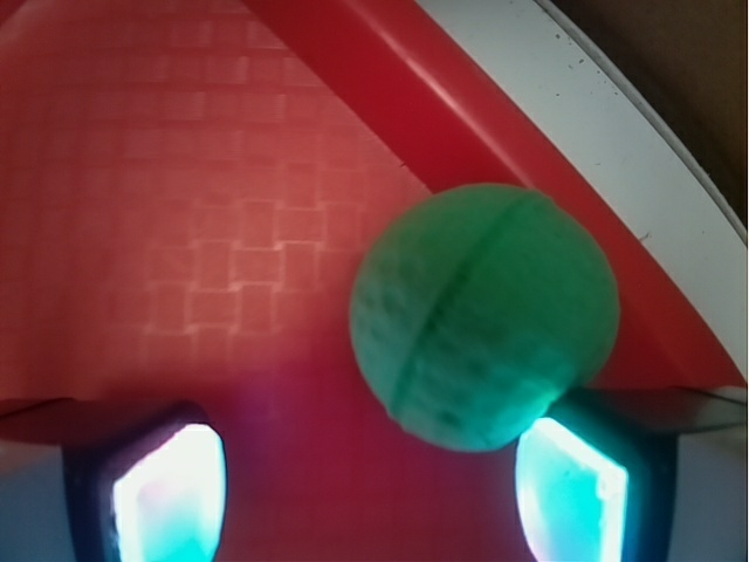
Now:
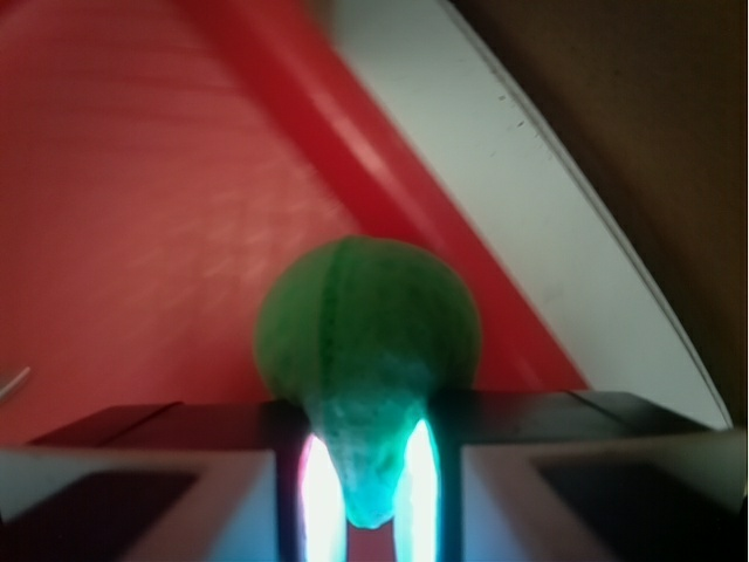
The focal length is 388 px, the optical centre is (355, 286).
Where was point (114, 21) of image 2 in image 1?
[135, 20]
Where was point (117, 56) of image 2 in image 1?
[143, 60]
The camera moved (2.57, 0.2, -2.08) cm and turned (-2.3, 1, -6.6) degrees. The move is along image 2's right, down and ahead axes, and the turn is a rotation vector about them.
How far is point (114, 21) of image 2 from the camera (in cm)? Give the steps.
In image 1: (135, 20)
Lens distortion: too large to triangulate
Depth ≈ 11.9 cm
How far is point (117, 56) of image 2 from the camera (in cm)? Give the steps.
In image 1: (143, 60)
Lens distortion: too large to triangulate
Depth ≈ 12.1 cm
